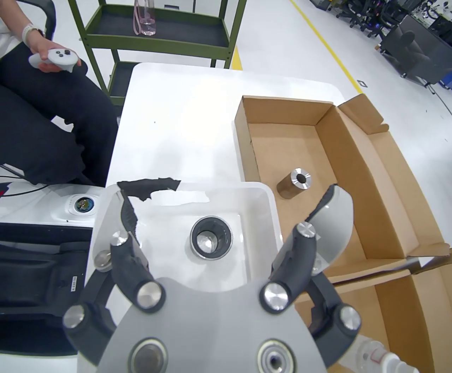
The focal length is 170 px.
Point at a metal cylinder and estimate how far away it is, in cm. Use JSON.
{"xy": [298, 180], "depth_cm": 28.3}
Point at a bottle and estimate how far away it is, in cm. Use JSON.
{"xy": [145, 8], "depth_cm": 70.9}
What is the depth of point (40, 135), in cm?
39.5
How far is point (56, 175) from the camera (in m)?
0.452
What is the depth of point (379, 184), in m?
0.283
